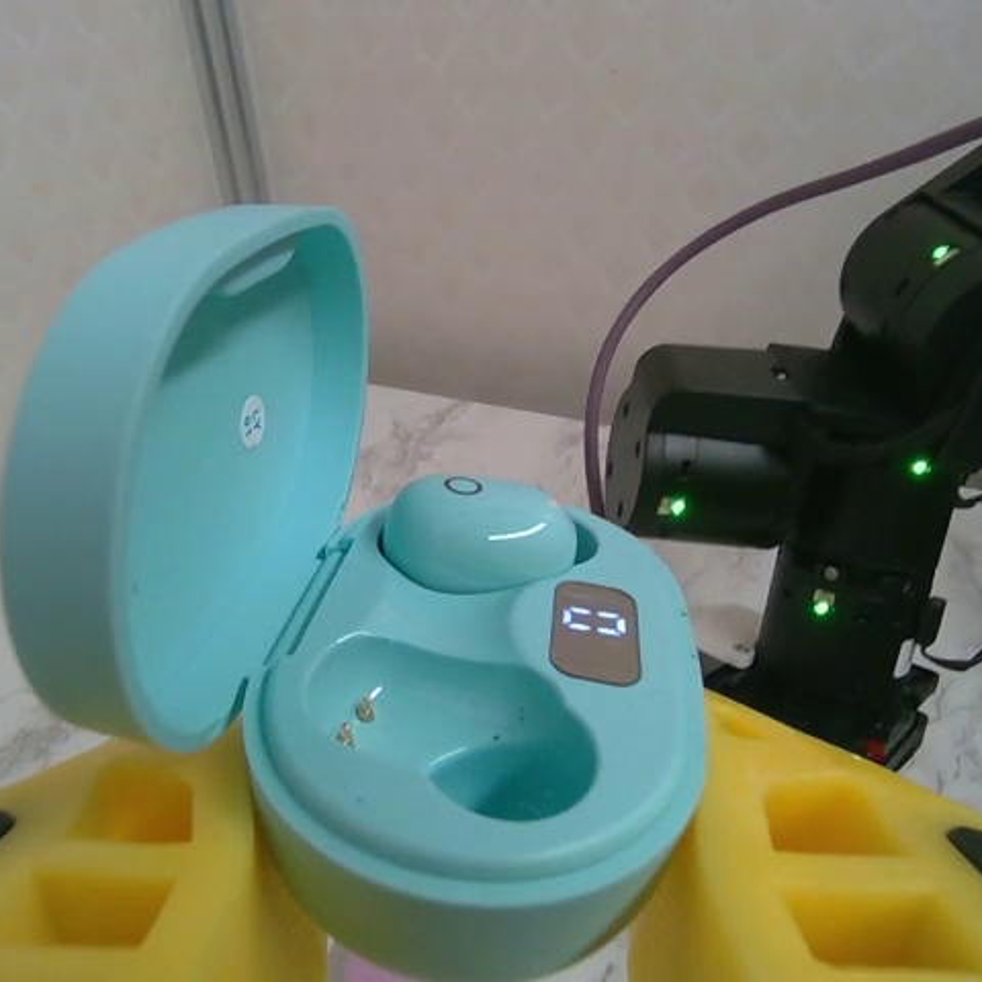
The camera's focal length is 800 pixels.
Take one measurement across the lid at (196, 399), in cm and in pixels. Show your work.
Actual size ≈ 4.0 cm
Edge pixels: (113, 734), (244, 208)
Size in the image = sqrt((244 - 113)^2 + (734 - 208)^2) = 542 px
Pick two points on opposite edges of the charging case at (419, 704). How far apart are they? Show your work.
Actual size ≈ 5.7 cm
Edge pixels: (60, 314), (623, 925)
Size in the image = sqrt((623 - 60)^2 + (925 - 314)^2) = 831 px
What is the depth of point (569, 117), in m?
0.654
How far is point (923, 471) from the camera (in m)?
0.267
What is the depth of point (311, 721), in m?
0.063
